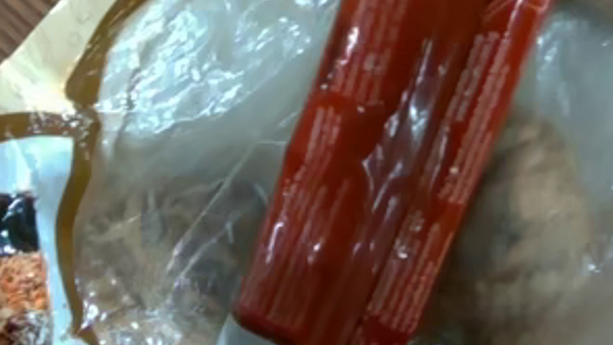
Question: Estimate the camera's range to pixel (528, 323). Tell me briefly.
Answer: Approximately 10.1 centimetres.

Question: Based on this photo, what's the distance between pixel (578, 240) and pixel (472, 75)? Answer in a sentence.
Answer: It comes to 2.9 centimetres.

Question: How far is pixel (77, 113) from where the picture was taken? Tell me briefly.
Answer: Maybe 12.6 centimetres.

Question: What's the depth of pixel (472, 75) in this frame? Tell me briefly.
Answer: Depth: 8.9 centimetres.

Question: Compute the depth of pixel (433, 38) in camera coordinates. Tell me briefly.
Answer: Roughly 9.0 centimetres.

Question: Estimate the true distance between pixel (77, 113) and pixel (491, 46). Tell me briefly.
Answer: Around 7.7 centimetres, point to point.

